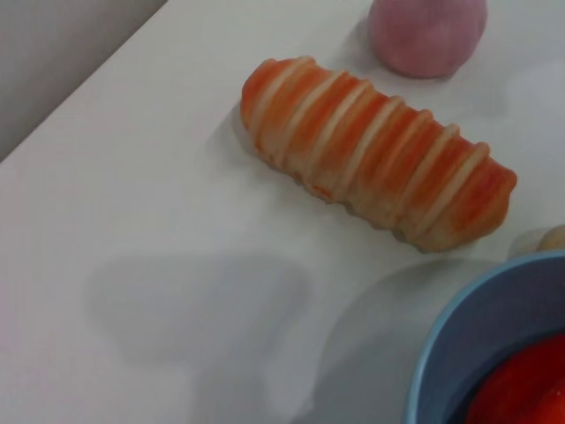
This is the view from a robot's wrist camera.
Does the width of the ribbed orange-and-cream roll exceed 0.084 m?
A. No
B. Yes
A.
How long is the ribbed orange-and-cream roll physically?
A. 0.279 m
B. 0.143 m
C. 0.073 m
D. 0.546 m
B.
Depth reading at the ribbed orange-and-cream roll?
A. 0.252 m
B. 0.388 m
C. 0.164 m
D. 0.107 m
A.
